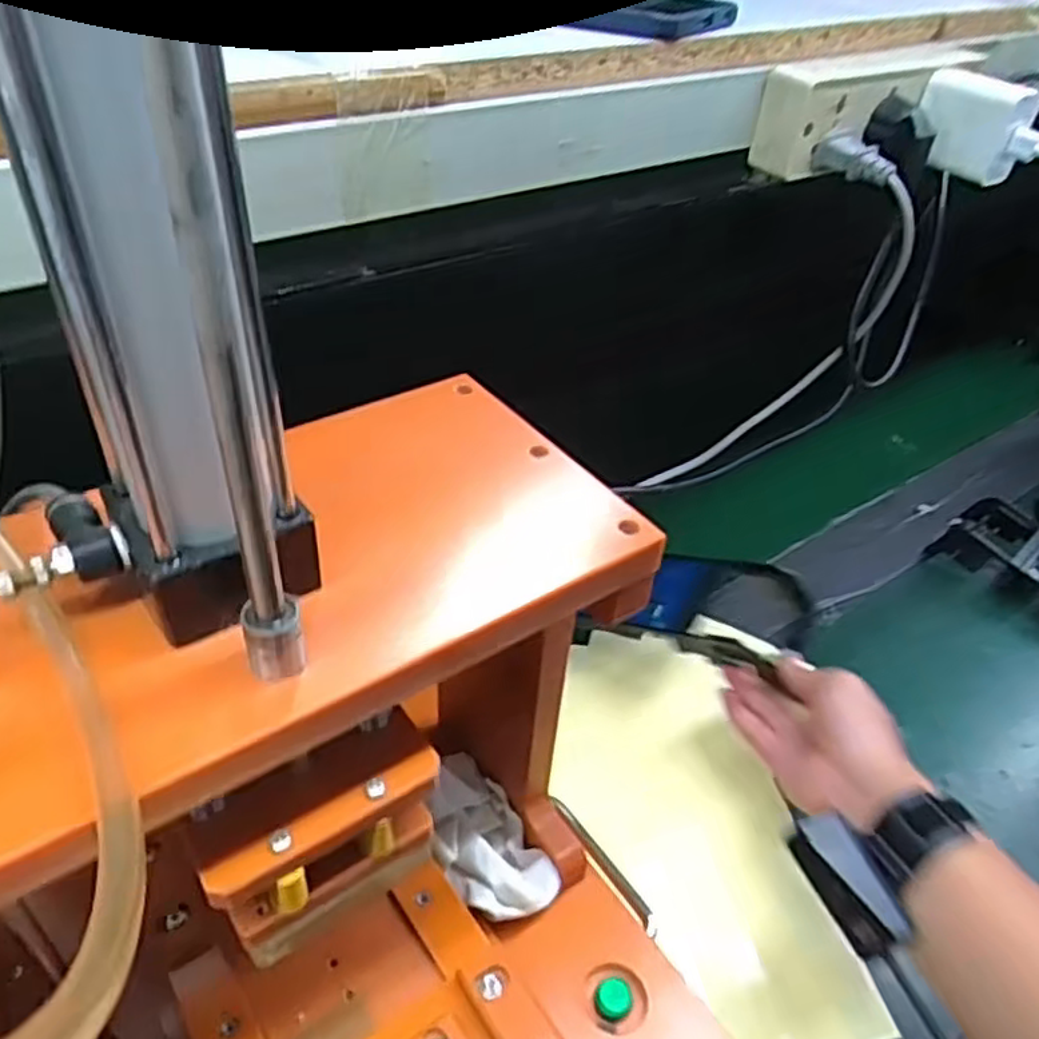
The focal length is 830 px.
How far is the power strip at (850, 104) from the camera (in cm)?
49.1
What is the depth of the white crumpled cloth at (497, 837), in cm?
42.0
